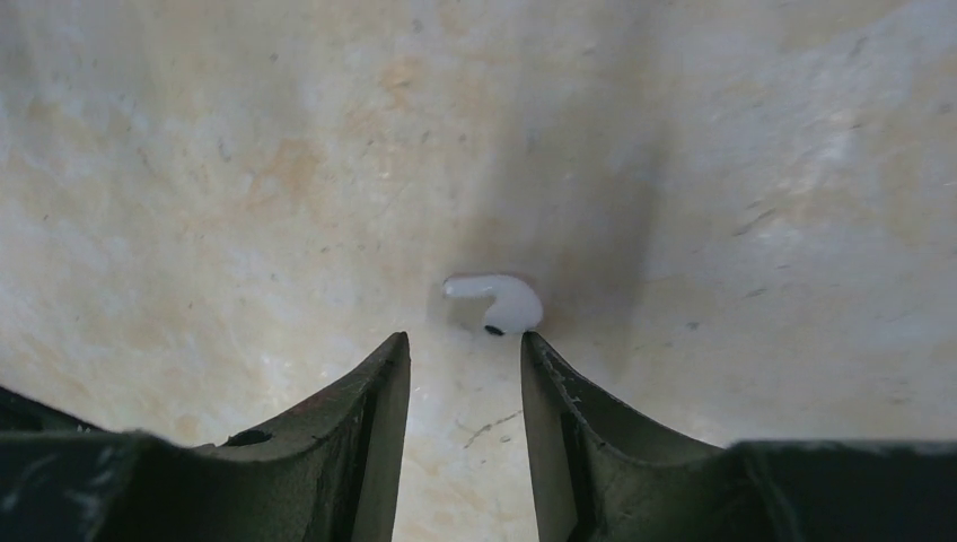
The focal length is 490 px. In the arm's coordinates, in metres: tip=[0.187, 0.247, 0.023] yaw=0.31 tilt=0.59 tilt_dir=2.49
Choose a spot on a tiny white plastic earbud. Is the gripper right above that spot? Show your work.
Tiny white plastic earbud: pixel (512, 315)
Going straight down, the gripper lands at: (478, 325)
Gap right in the image ≈ 0.011 m
Gap up in the image ≈ 0.006 m
Image right, in the arm's axes = (cos(yaw), sin(yaw)) = (cos(0.31), sin(0.31)) = (0.952, 0.305)
Image up, in the arm's axes = (-sin(yaw), cos(yaw)) = (-0.305, 0.952)
Move = gap right * image right + gap up * image up = 0.011 * (0.952, 0.305) + 0.006 * (-0.305, 0.952) = (0.009, 0.009) m
Target = tip + move = (0.187, 0.247) + (0.009, 0.009) = (0.196, 0.256) m
Distance to move = sqrt(0.009^2 + 0.009^2) = 0.013 m
Lined up (within 0.02 m)? 0.013 < 0.02, so yes
